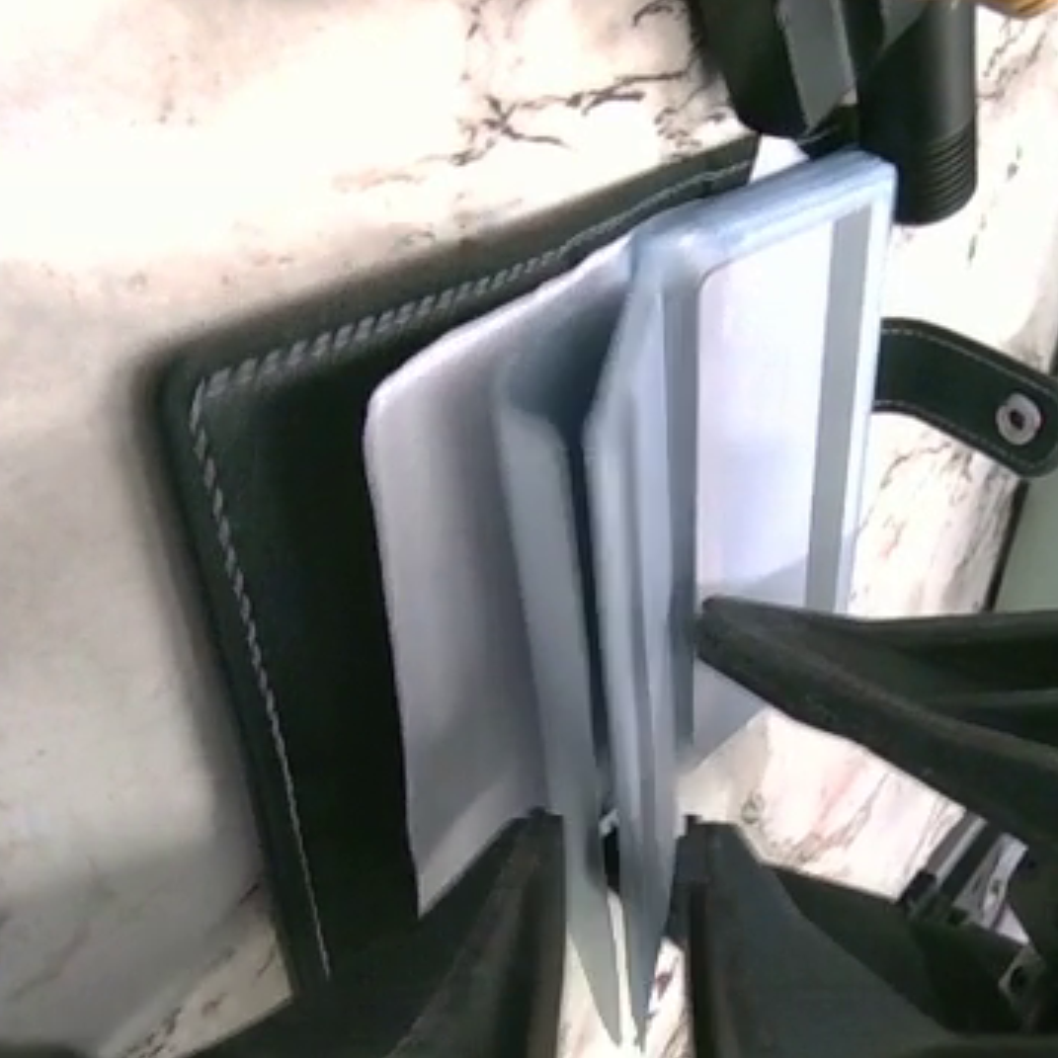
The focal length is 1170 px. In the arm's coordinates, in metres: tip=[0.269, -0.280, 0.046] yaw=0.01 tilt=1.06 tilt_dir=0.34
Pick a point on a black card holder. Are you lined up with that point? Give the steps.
Black card holder: at (262, 404)
Spot straight below the gripper: (453, 778)
Offset right in the picture ≈ -0.019 m
Offset up in the picture ≈ 0.059 m
Picture right, in the arm's axes = (cos(yaw), sin(yaw)) = (cos(0.01), sin(0.01)) = (1.000, 0.010)
Picture up, in the arm's axes = (-sin(yaw), cos(yaw)) = (-0.010, 1.000)
Move = offset right × picture right + offset up × picture up = -0.019 × (1.000, 0.010) + 0.059 × (-0.010, 1.000) = (-0.020, 0.059) m
New position = tip + move = (0.269, -0.280) + (-0.020, 0.059) = (0.249, -0.221) m
Distance to move = √((-0.020)² + 0.059²) = 0.062 m
Lined up (within 0.02 m)? 0.062 ≥ 0.02, so no
